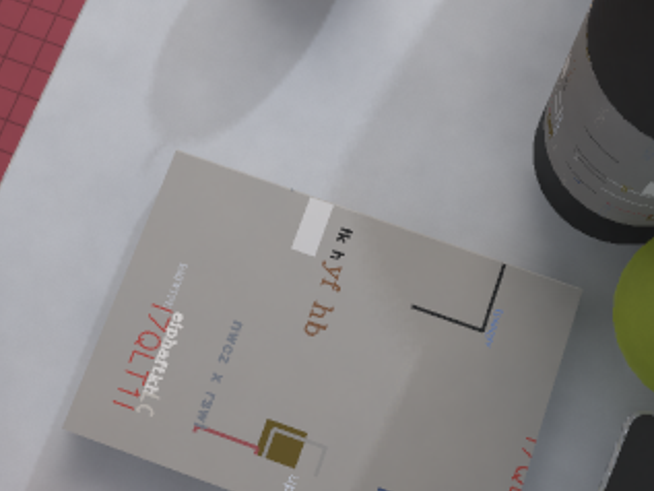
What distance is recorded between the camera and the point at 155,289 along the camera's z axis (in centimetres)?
58.9

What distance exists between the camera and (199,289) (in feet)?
1.932

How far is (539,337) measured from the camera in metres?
0.580

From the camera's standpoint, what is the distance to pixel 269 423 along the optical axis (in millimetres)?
576

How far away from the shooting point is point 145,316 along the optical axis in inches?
23.11

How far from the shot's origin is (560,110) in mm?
530
